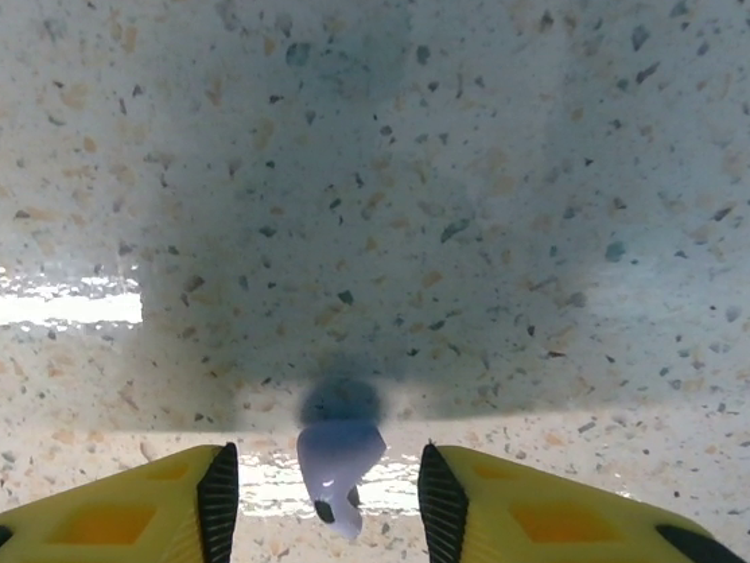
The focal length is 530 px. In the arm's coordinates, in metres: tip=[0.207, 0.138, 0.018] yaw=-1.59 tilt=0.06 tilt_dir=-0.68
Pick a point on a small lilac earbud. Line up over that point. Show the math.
Small lilac earbud: pixel (339, 466)
Spot straight below the gripper: (328, 472)
Gap right in the image: about 0.002 m
Gap up in the image: about 0.001 m
Image right, in the arm's axes = (cos(yaw), sin(yaw)) = (cos(-1.59), sin(-1.59)) = (-0.019, -1.000)
Image up, in the arm's axes = (-sin(yaw), cos(yaw)) = (1.000, -0.019)
Move = gap right * image right + gap up * image up = 0.002 * (-0.019, -1.000) + 0.001 * (1.000, -0.019) = (0.001, -0.002) m
Goal = tip + move = (0.207, 0.138) + (0.001, -0.002) = (0.208, 0.136) m
Length of the move = sqrt(0.001^2 + (-0.002)^2) = 0.002 m
Lined up to begin with (within 0.02 m)? 0.002 < 0.02, so yes
